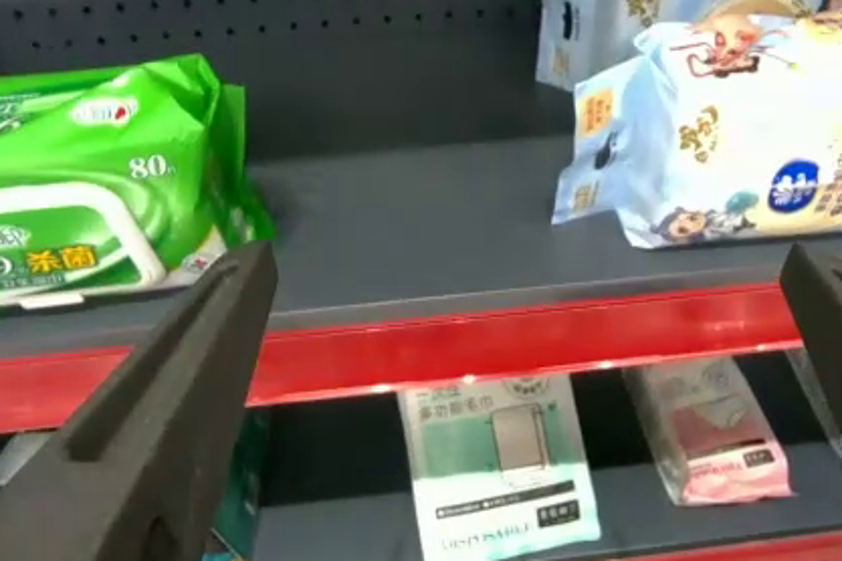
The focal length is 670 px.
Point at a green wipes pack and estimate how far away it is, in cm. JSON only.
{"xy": [33, 190], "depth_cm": 27.6}
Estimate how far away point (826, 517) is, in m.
0.66
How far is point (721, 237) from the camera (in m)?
0.35
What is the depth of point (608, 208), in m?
0.38
